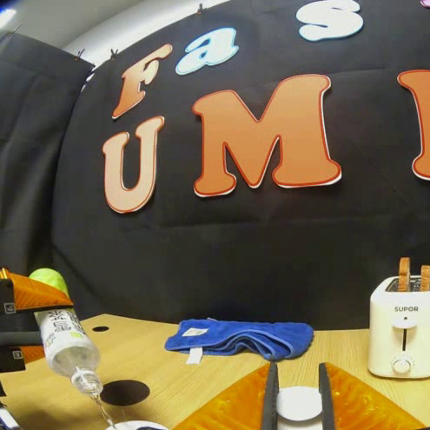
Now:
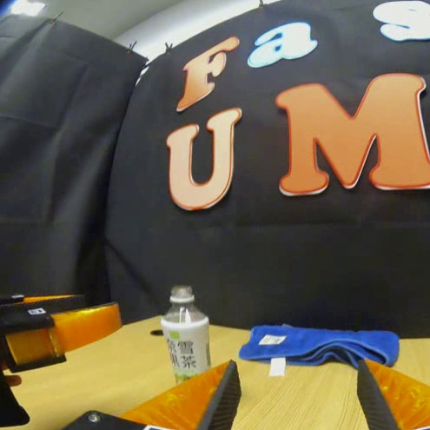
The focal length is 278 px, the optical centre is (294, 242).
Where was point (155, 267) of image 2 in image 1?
[96, 267]
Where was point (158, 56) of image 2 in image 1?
[103, 63]
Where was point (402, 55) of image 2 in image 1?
[314, 55]
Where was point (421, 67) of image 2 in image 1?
[331, 66]
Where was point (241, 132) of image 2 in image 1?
[164, 138]
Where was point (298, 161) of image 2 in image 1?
[209, 164]
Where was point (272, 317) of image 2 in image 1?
[198, 311]
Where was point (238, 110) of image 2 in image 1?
[161, 118]
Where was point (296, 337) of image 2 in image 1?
[217, 329]
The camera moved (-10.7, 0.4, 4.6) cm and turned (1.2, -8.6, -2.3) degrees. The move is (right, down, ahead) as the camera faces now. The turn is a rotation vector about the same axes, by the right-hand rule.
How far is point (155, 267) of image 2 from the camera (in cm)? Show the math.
Match in image 1: (96, 267)
Lens distortion: too large to triangulate
Depth by eye ≈ 79.9 cm
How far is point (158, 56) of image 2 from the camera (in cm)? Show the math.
Match in image 1: (103, 63)
Lens distortion: too large to triangulate
Depth by eye ≈ 97.4 cm
